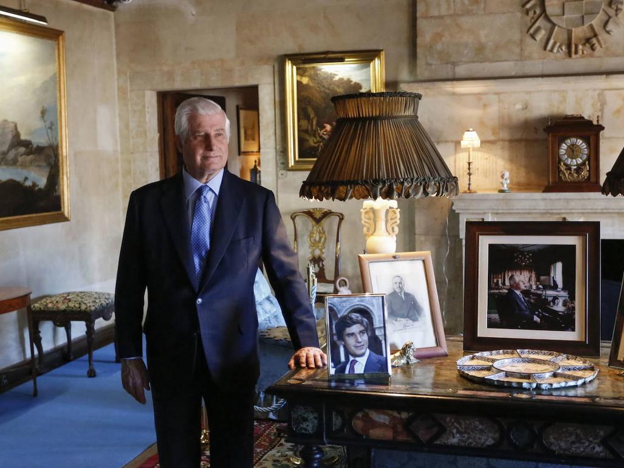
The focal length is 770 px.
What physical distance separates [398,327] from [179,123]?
3.27 feet

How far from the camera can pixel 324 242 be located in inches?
315

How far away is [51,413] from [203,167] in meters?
3.98

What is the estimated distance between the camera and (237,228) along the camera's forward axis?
8.56 feet

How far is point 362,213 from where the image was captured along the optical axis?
299cm

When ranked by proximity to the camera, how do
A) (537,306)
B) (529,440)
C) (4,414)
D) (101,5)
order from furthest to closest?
(101,5), (4,414), (537,306), (529,440)

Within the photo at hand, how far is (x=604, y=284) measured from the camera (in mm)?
6745

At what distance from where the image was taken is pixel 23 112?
688 centimetres

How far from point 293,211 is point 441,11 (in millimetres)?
2488

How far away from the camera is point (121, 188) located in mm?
8671

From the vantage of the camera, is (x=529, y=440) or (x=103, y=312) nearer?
(x=529, y=440)

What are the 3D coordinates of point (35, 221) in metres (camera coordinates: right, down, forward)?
(-2.50, -0.11, 7.06)

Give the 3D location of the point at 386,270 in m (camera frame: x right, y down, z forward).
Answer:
(0.26, 0.13, 2.67)

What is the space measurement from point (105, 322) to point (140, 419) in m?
2.79

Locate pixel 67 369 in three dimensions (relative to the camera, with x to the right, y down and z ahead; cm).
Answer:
(-226, 125, 717)

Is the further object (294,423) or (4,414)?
(4,414)

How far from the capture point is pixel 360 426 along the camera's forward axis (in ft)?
7.39

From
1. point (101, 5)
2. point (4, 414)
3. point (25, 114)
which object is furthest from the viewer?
point (101, 5)

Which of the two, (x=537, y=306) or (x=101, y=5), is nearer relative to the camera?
(x=537, y=306)

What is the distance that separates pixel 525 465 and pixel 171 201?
63.6 inches

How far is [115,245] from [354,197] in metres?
6.26

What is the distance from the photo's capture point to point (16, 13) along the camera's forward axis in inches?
256

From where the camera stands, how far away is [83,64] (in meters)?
7.93
